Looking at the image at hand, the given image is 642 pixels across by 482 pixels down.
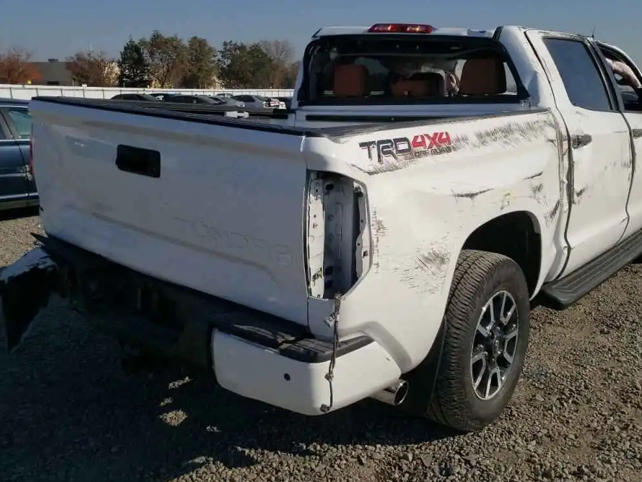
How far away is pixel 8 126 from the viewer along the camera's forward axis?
329 inches

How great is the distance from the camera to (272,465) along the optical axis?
9.64 ft

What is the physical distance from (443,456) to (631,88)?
13.2 feet

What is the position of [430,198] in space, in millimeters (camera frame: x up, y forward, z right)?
(162, 2503, 423)

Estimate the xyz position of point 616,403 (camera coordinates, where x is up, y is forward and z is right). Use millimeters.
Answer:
(-865, 3402, 1569)

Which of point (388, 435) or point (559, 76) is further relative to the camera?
point (559, 76)

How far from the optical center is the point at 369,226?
2.27 metres

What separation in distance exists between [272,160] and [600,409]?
225 cm

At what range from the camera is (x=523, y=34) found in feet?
12.5

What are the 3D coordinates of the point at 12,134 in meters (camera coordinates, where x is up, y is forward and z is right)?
(1.31, 8.33, -3.80)

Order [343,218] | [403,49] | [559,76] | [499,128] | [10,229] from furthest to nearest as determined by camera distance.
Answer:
[10,229], [403,49], [559,76], [499,128], [343,218]

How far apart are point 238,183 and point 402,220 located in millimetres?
615

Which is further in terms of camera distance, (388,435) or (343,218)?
(388,435)

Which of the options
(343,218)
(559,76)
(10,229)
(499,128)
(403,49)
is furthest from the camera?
(10,229)

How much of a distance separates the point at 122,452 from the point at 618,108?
3.81 m

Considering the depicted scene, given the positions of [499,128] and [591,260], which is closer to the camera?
[499,128]

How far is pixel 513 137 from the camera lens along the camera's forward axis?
3.05 metres

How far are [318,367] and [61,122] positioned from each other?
1.91 meters

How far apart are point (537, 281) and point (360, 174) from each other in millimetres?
1666

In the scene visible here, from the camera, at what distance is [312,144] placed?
219cm

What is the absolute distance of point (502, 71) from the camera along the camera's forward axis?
4.00 metres

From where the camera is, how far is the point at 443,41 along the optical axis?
13.7ft

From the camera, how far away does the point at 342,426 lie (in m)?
3.26
